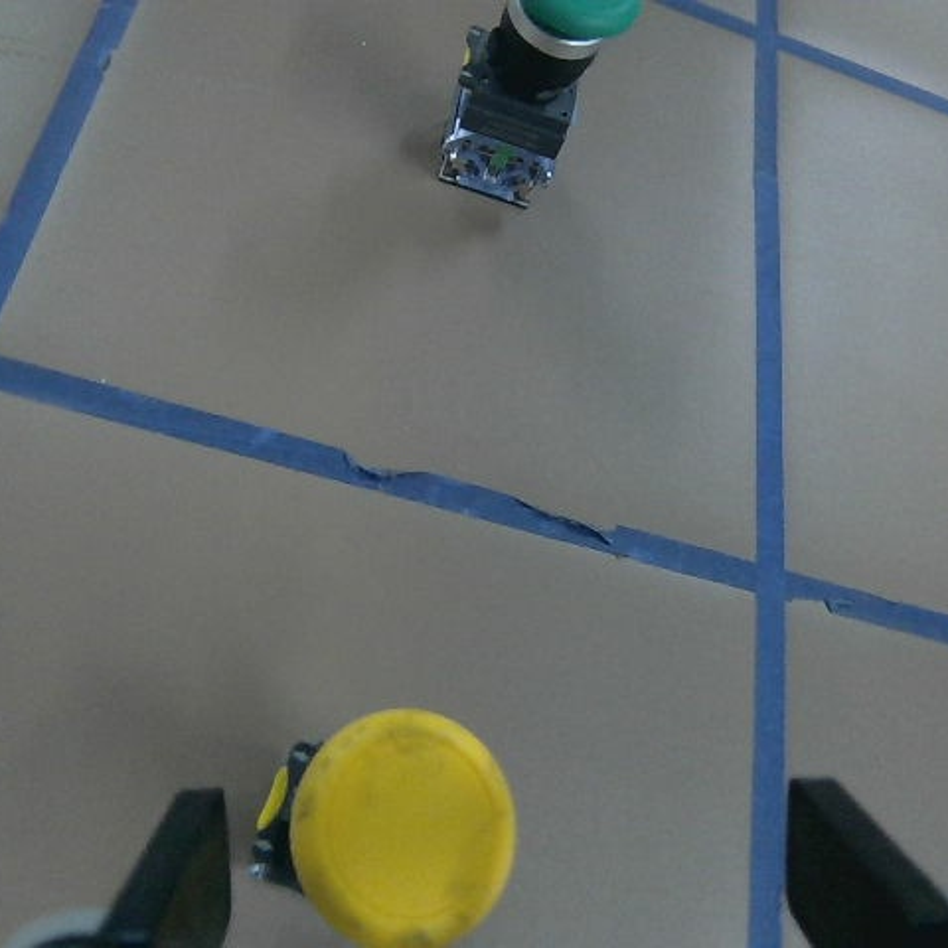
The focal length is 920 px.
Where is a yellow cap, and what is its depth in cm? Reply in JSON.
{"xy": [403, 814], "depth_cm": 14.9}
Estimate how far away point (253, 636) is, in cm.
23.3
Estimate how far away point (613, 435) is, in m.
0.284
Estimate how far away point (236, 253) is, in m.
0.274
